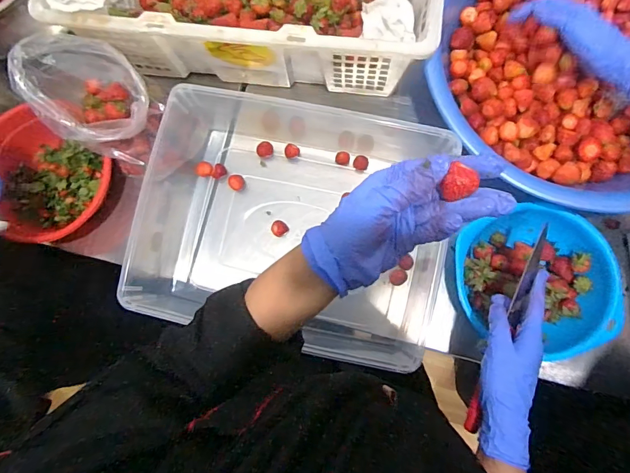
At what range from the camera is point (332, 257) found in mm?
287

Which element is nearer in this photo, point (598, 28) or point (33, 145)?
point (598, 28)

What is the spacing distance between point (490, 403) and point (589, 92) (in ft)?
1.411

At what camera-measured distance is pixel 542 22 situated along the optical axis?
19.84 inches

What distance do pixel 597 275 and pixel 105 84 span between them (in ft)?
2.153

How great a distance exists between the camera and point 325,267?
0.943 ft

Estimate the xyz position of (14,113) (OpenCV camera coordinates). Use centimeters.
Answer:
(-43.2, -17.6, 60.1)

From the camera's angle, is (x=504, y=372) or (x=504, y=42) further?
(x=504, y=42)

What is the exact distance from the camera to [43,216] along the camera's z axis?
60.3cm

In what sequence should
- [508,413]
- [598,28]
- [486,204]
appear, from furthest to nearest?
[598,28] > [508,413] > [486,204]

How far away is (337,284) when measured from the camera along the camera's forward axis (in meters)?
0.292

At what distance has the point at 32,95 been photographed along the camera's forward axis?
455mm

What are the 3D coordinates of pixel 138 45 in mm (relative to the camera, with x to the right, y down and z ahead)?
(-230, -249, 547)

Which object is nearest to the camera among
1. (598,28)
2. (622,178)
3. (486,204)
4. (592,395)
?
(486,204)

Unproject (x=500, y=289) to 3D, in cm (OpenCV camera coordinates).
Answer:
(23.8, 6.8, 53.8)

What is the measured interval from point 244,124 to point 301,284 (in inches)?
15.02

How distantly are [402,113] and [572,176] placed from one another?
24.7 centimetres

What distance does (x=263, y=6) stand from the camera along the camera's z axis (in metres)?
0.564

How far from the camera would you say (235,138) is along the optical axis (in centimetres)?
62.4

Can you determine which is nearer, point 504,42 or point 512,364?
point 512,364

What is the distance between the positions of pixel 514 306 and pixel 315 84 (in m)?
0.407

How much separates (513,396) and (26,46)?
61.5 cm

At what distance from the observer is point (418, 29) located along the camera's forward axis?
50.4 centimetres
